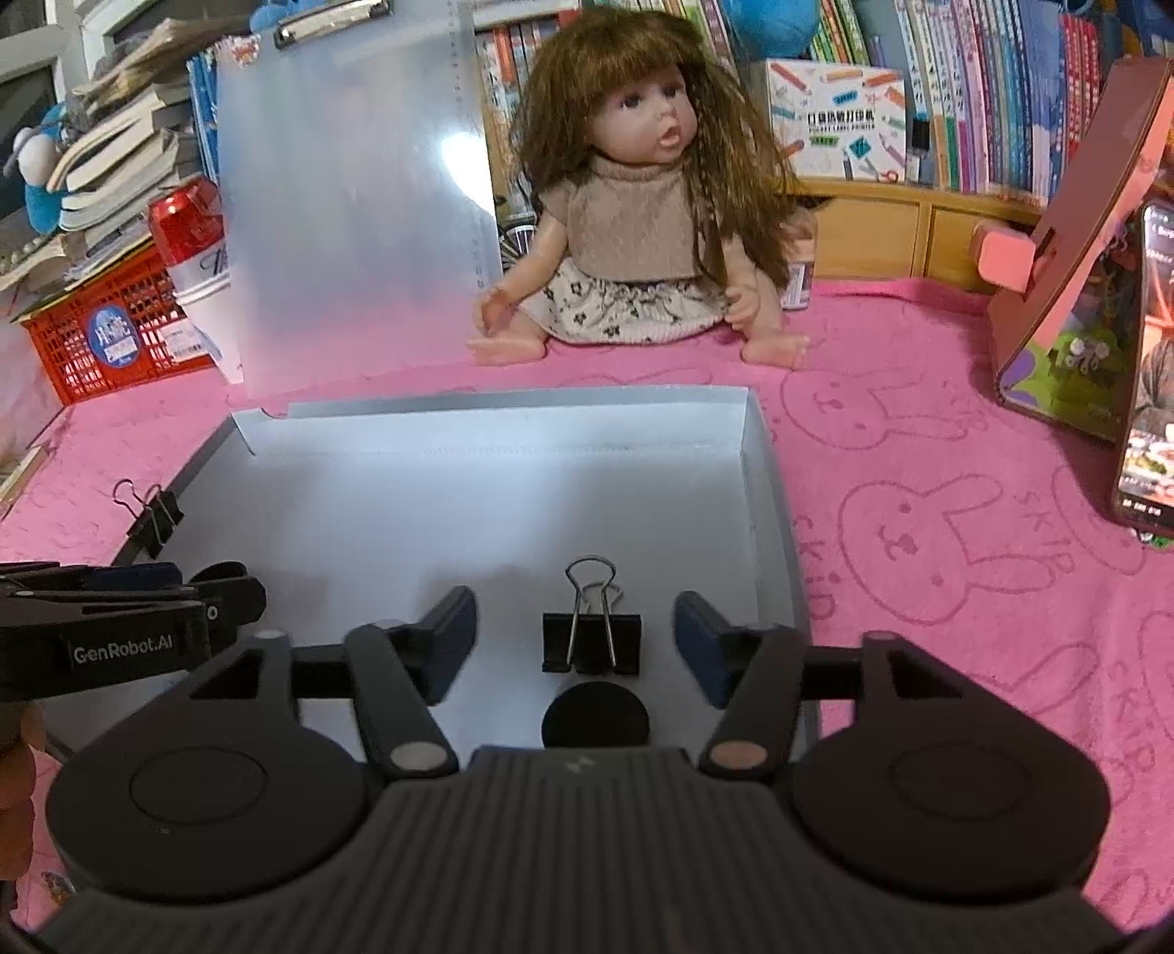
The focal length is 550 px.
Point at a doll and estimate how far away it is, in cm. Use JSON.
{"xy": [658, 177], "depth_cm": 30.6}
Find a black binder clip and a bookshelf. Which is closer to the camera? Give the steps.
Black binder clip: pixel (593, 643), depth ~ 17.7 cm
Bookshelf: pixel (878, 230), depth ~ 36.9 cm
Comparison: 17.7 < 36.9
Answer: black binder clip
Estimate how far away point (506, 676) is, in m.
0.182
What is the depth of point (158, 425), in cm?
38.0
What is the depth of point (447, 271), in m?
0.368
